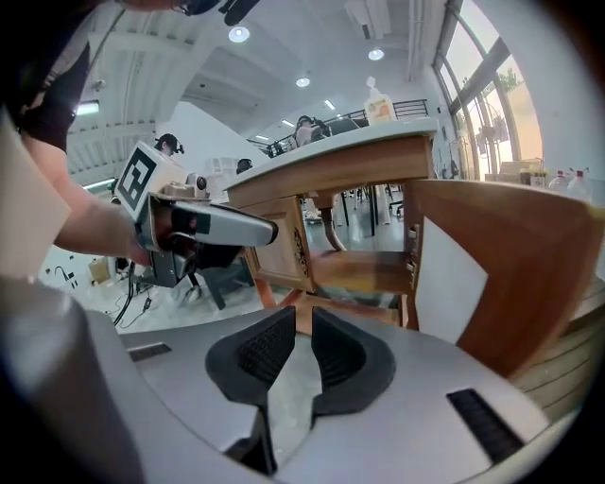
I'd like to know how much farther the spot at (332, 233) is than the spot at (276, 242) from where the camera is. (Unit: cm) Spell it out. Answer: nine centimetres
How far off is the spot at (304, 241) from whoever took this picture (cm)? Spell it out. Answer: thirty-eight centimetres
Is the spot at (383, 227) nearer the camera than the spot at (407, 157), or is it the reverse? Answer: the spot at (407, 157)
What distance separates the spot at (337, 182) from the camera (cm)? Spell it out. Answer: twenty-eight centimetres
Say how far the spot at (276, 242) is from the spot at (337, 182). (Unit: cm) Spell it out. Answer: twenty-five centimetres
At what distance from the camera does the spot at (270, 165) appear (cm)? Spell it out. Answer: thirty-three centimetres
